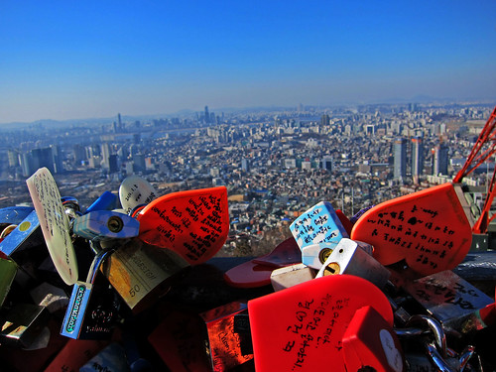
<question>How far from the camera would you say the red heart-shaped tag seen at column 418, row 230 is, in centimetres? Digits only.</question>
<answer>48.3</answer>
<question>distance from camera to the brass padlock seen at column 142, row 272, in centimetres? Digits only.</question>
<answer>48.2</answer>
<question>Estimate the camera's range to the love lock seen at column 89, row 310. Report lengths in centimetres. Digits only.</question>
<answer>47.2</answer>
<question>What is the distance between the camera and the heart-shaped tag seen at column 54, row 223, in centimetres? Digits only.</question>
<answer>48.1</answer>
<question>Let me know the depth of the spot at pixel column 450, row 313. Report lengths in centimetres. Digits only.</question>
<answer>45.4</answer>
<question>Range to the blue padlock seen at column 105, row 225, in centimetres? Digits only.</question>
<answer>47.4</answer>
